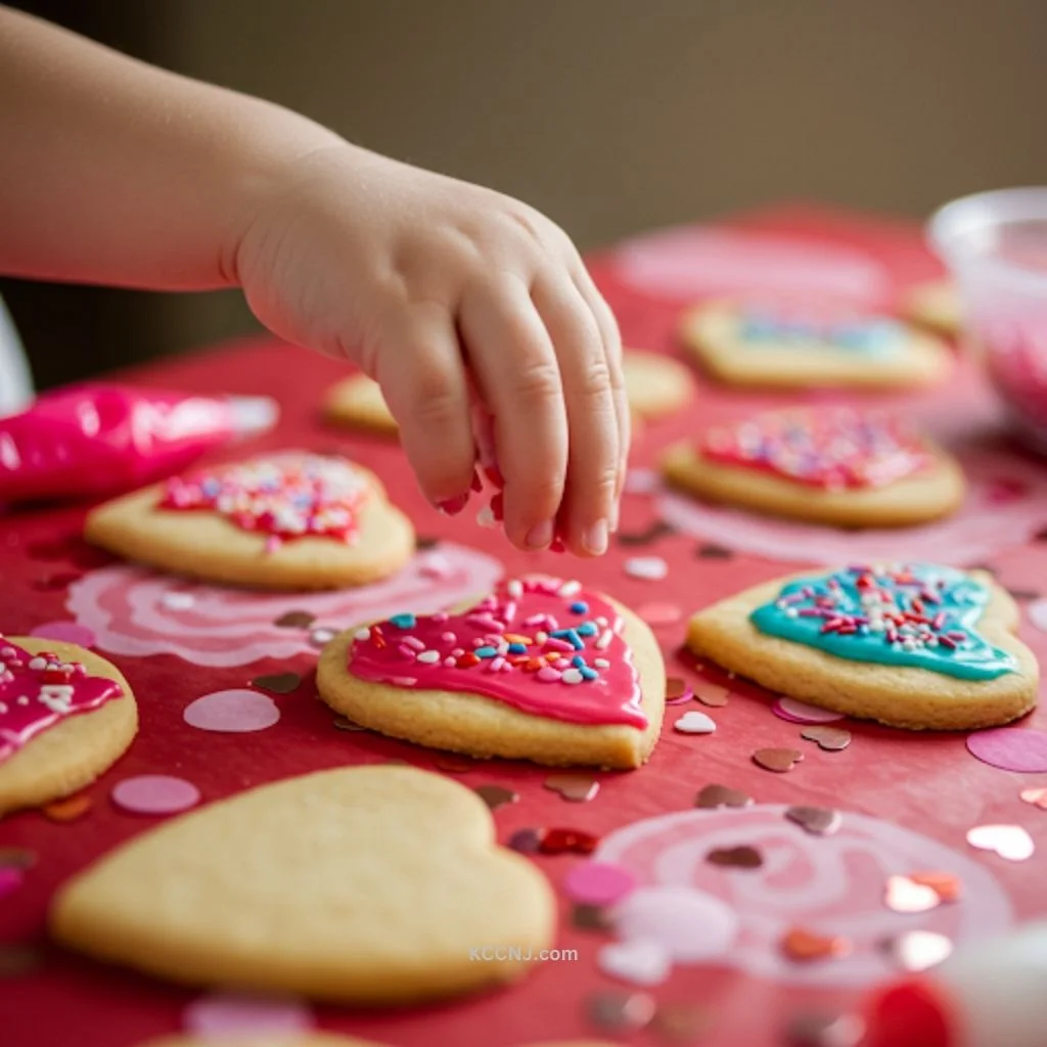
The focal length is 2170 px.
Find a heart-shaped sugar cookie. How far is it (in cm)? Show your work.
Position in the image: (318, 892)
Endpoints: (54, 901), (549, 888)
Span in pixels = sqrt((549 - 54)**2 + (901 - 888)**2) = 495 px
Real span ~ 7.5 cm
Depth = focal length * real span / span in pixels = 2170 * 7.5 / 495 = 32.9 cm
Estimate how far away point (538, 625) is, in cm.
41.1
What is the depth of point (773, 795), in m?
0.373
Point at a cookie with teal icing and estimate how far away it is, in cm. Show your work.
Position in the image: (879, 645)
Endpoints: (691, 623), (1034, 661)
Span in pixels = sqrt((1034 - 691)**2 + (661 - 623)**2) = 345 px
Real span ~ 6.6 cm
Depth = focal length * real span / span in pixels = 2170 * 6.6 / 345 = 41.5 cm
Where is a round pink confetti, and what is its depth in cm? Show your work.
Position in the image: (245, 1015)
Endpoints: (182, 1014), (312, 1015)
Span in pixels = sqrt((312 - 182)**2 + (1015 - 1014)**2) = 130 px
Real span ~ 1.9 cm
Depth = focal length * real span / span in pixels = 2170 * 1.9 / 130 = 31.7 cm
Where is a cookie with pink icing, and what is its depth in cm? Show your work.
Position in the image: (509, 677)
Endpoints: (317, 670), (663, 683)
Span in pixels = sqrt((663 - 317)**2 + (683 - 670)**2) = 346 px
Real span ~ 6.3 cm
Depth = focal length * real span / span in pixels = 2170 * 6.3 / 346 = 39.5 cm
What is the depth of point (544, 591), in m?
0.427
